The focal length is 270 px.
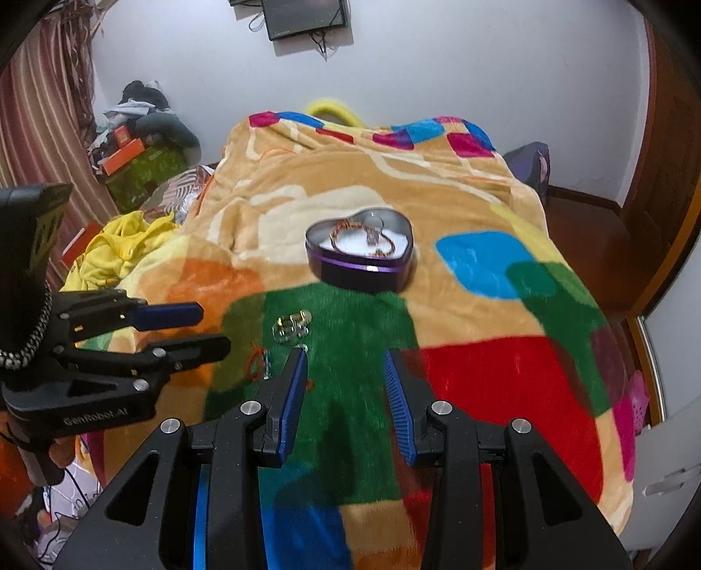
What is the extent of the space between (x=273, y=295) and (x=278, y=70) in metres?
1.476

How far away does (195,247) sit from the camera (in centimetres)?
26.7

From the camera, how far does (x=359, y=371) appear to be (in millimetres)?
176

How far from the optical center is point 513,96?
0.935 meters

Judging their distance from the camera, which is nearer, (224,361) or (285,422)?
(285,422)

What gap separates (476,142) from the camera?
1.880 ft

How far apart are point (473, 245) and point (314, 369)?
7.80 inches

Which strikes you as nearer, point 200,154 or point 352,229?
point 352,229

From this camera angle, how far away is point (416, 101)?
1123 mm

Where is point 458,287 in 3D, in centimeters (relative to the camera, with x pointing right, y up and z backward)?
(10.0, 0.2, -21.6)

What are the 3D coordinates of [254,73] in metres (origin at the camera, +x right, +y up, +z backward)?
(-0.485, 1.204, -1.088)

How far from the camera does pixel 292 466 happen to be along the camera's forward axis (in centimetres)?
13.0

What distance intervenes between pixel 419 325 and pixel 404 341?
0.056ft

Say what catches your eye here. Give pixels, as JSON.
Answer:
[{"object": "striped red curtain", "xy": [39, 132]}, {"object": "dark flat screen", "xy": [306, 16]}, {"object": "plush fleece blanket", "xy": [459, 184]}]

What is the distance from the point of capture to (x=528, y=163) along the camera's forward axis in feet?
3.290

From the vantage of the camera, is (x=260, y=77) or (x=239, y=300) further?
(x=260, y=77)

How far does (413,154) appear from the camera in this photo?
2.030 ft

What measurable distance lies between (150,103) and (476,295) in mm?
2001
